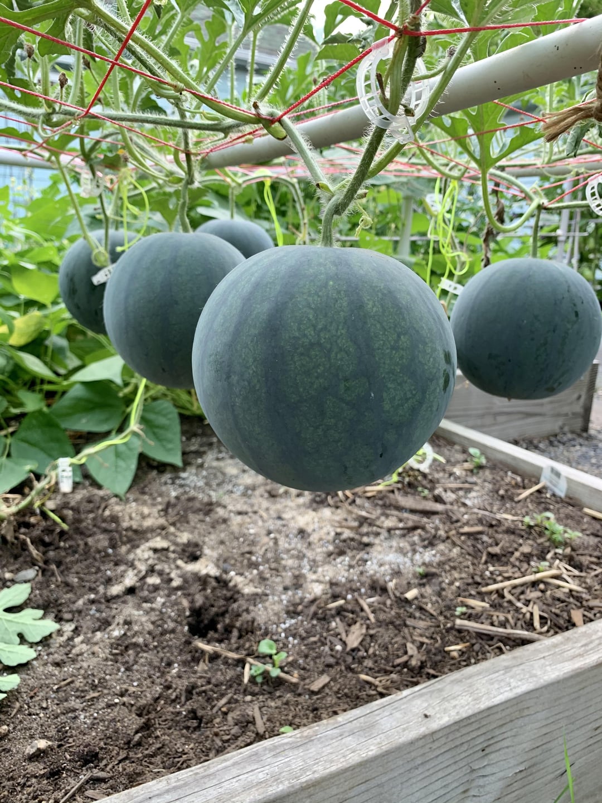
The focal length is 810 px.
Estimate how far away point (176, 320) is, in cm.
78.0
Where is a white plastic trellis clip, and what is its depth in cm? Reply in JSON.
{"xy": [374, 91], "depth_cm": 54.6}
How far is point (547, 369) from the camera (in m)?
0.84
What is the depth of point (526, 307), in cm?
83.1
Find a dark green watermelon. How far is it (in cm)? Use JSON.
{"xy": [323, 364], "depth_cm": 56.6}
